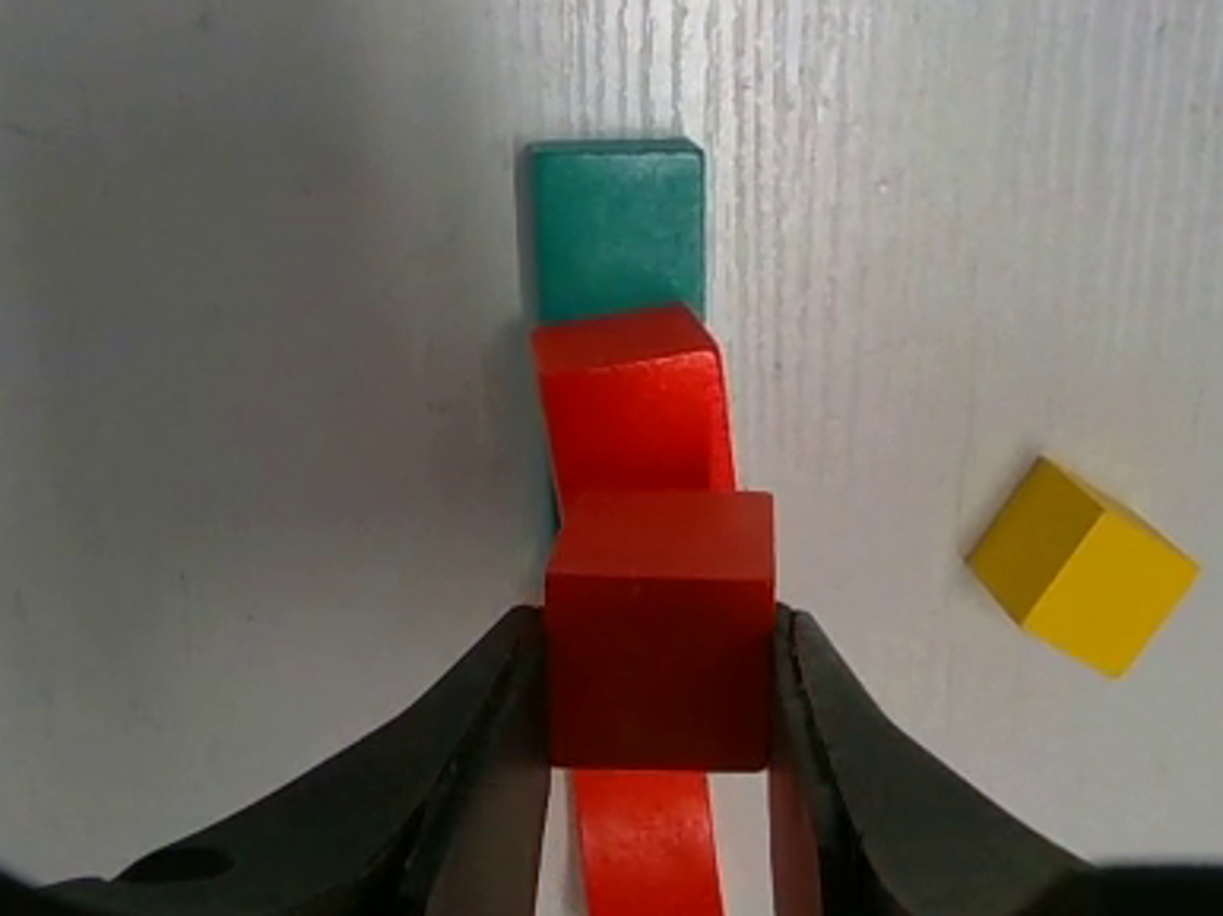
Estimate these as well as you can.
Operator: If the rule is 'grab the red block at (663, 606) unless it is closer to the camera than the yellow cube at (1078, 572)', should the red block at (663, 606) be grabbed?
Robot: no
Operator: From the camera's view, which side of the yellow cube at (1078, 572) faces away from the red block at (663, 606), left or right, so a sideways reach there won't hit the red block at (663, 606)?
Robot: right
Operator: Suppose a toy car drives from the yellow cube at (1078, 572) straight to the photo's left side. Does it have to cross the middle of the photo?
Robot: yes
